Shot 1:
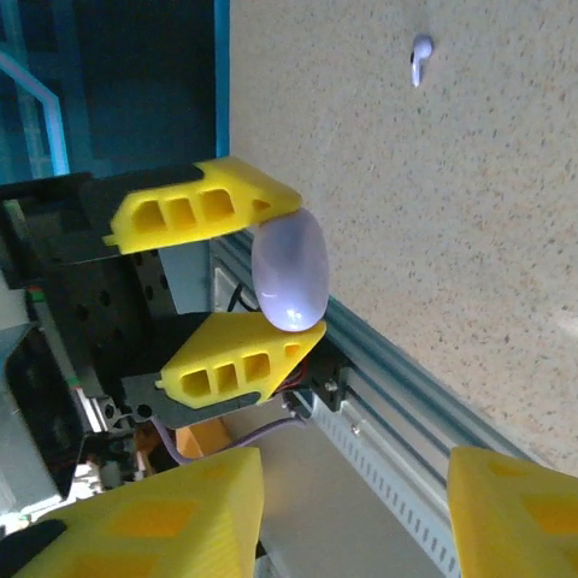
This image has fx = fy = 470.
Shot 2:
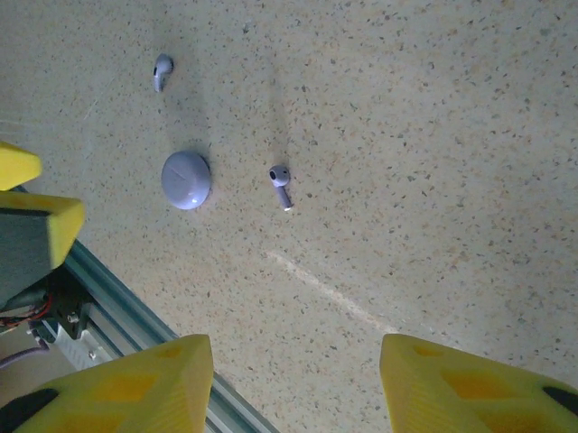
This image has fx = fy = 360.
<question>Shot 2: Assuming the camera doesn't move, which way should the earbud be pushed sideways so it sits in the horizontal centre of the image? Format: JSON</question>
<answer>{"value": "right"}</answer>
